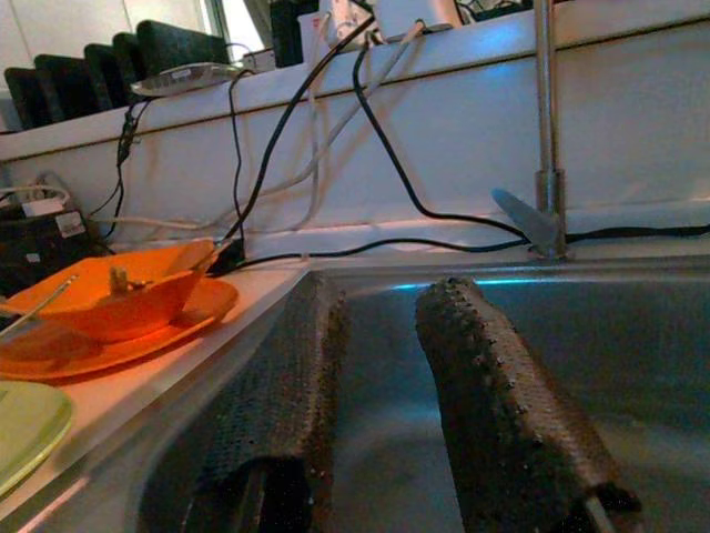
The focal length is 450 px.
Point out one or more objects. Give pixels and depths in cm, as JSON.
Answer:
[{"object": "faucet", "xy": [543, 133], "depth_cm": 40.2}, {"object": "orange plate", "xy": [111, 353], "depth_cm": 38.4}]

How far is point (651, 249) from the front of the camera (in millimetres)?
414

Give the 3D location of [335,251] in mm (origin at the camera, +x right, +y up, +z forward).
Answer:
(-24, 13, 563)

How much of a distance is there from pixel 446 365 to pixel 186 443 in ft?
0.82

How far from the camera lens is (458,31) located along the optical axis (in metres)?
0.42

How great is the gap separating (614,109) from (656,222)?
4.65 inches

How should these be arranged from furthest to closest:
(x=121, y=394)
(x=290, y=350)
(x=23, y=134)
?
(x=23, y=134) → (x=121, y=394) → (x=290, y=350)

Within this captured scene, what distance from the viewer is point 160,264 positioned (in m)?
0.50

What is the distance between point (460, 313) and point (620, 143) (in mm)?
432

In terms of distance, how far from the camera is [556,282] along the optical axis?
1.296ft

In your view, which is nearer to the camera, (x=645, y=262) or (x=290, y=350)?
(x=290, y=350)

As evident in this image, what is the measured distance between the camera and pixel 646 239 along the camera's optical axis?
1.419 feet

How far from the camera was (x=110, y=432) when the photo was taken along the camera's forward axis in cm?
28.0

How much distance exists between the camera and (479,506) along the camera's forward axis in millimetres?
67

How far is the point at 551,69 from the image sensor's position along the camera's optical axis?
1.248 ft

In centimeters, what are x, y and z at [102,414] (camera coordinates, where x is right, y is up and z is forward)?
(-17.1, -10.4, 30.1)

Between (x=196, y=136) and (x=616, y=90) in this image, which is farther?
(x=196, y=136)

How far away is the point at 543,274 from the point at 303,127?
31.2 cm
